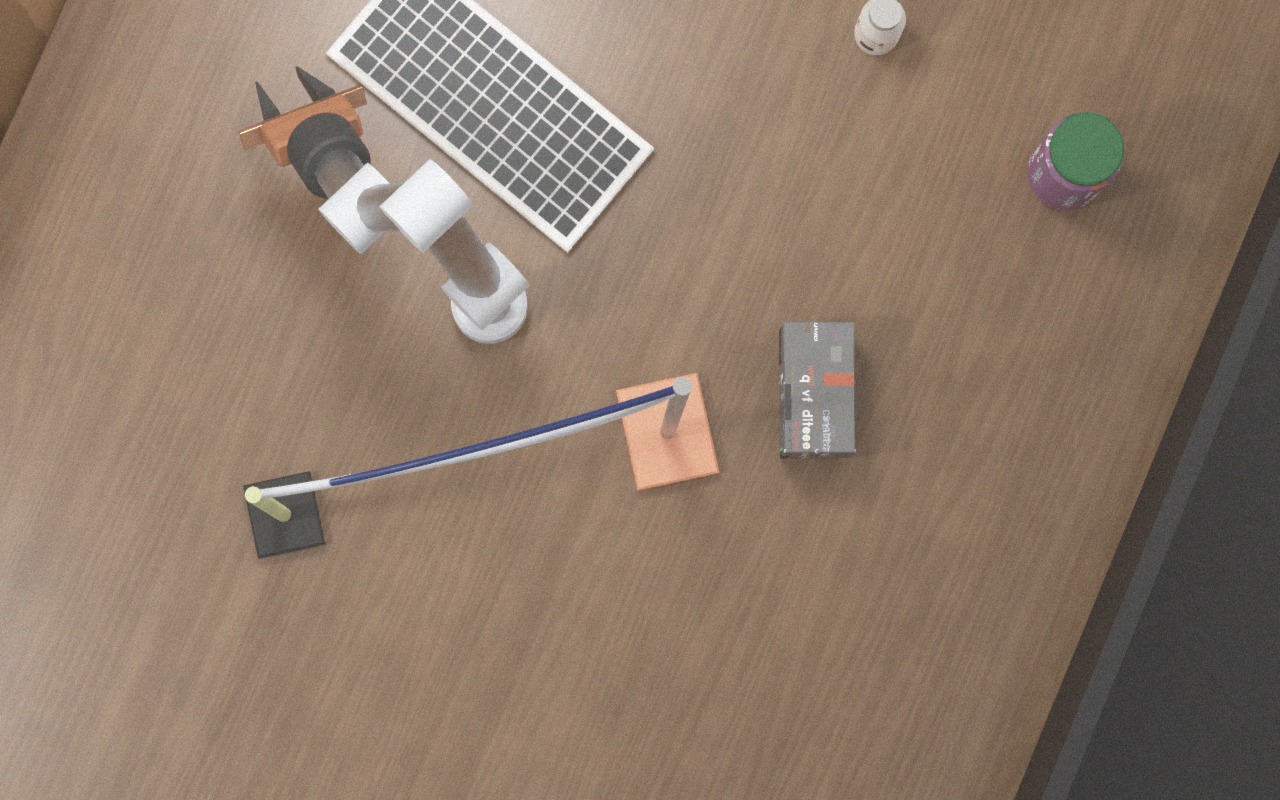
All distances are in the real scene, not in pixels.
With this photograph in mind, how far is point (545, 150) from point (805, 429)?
36.9 cm

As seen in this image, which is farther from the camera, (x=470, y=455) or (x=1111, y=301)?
(x=1111, y=301)

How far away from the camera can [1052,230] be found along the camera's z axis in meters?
3.07

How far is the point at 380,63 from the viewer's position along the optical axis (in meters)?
3.05

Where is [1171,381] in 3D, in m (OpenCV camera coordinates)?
(0.509, -0.018, 3.055)

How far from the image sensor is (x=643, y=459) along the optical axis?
3023 millimetres

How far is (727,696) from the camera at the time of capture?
9.902 feet

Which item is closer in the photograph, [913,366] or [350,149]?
[350,149]

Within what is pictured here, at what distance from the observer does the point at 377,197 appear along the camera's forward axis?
2758 mm

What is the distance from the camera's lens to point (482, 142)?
119.95 inches

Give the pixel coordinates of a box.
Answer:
[817, 390]

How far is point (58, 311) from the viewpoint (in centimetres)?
304.0

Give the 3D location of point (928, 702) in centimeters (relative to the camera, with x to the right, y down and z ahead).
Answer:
(27.3, 28.7, 302.1)

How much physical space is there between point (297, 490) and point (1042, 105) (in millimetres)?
837

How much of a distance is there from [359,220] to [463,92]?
0.31m

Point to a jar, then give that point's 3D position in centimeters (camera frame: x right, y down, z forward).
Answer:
(1076,160), at (40.1, -22.0, 293.1)

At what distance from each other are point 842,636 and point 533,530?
1.017 feet

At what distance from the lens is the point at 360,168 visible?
2.83m
